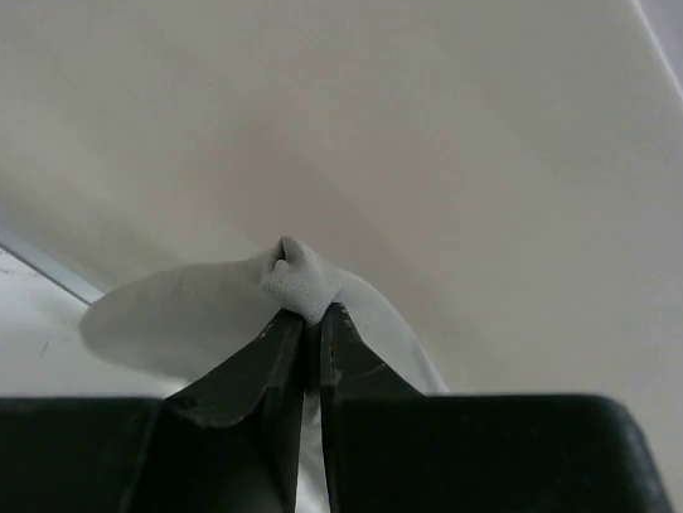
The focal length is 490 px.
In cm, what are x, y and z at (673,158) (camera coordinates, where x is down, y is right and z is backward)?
(-7.0, 23.7, -34.8)

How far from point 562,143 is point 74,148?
0.392 metres

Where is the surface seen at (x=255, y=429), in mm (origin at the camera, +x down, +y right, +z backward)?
(19, -9, -53)

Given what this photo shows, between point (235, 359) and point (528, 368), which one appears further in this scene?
point (528, 368)

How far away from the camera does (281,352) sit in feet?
0.326

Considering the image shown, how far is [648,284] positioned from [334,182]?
285 millimetres

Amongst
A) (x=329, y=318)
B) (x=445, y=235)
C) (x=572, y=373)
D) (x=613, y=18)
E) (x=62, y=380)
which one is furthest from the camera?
(x=572, y=373)

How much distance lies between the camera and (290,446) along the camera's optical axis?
0.091 m

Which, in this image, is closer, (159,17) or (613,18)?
(613,18)

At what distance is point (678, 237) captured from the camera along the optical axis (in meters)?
0.390

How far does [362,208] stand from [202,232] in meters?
0.154

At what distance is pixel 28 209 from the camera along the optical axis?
472 millimetres

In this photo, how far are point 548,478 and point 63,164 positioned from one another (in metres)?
0.484

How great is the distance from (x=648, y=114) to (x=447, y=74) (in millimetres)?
138

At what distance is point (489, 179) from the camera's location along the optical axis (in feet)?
1.242

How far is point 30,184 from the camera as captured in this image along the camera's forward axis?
0.451 metres

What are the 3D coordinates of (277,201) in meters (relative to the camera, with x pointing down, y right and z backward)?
(-0.047, -0.054, -0.422)

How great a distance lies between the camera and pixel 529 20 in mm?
304

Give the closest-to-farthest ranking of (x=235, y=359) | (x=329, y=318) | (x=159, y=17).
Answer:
(x=235, y=359)
(x=329, y=318)
(x=159, y=17)

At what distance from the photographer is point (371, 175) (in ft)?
1.287

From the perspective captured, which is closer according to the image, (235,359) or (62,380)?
(235,359)

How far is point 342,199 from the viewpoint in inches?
16.19

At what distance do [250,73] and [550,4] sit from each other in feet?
0.659
